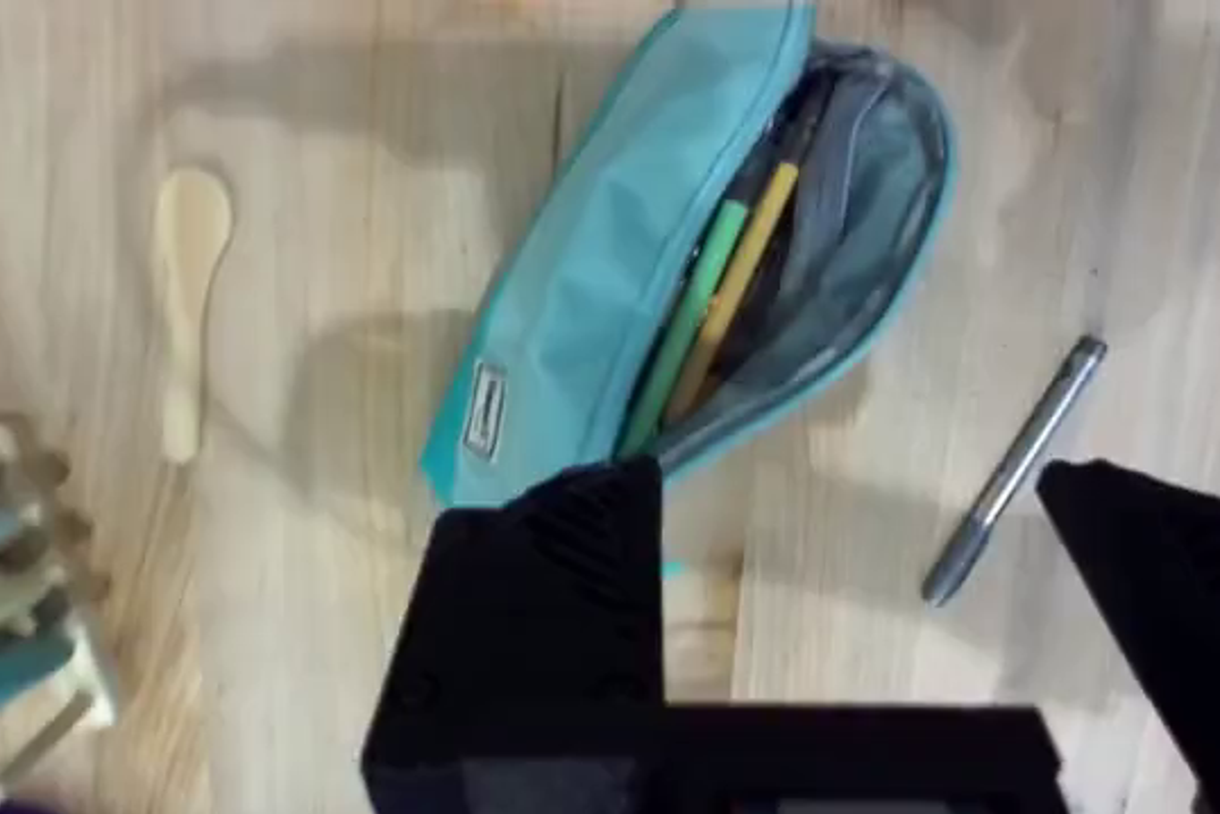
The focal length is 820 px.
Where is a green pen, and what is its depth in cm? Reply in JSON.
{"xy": [724, 236], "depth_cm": 29.8}
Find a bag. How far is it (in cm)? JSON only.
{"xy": [577, 304], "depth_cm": 26.1}
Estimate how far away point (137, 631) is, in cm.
33.4
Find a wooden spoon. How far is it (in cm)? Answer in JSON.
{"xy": [196, 205], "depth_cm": 29.7}
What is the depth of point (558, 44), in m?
0.31
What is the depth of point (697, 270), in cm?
29.9
